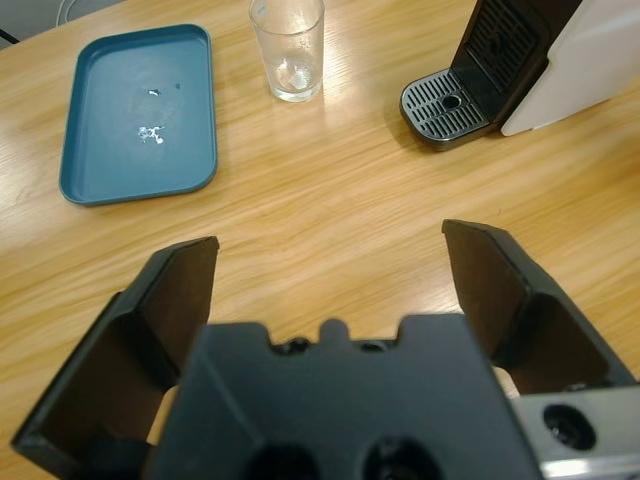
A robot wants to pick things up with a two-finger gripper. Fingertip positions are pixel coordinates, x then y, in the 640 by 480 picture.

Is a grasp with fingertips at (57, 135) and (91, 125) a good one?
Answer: Yes

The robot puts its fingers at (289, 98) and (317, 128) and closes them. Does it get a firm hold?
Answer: No

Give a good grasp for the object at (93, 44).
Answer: [[63, 123], [86, 118]]

